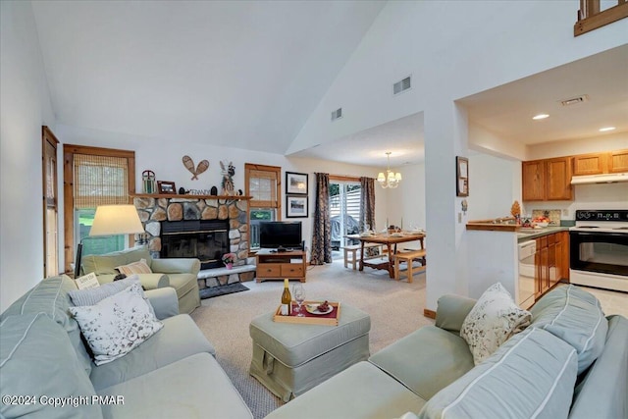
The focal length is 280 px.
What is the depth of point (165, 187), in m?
4.520
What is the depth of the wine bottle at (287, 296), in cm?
221.9
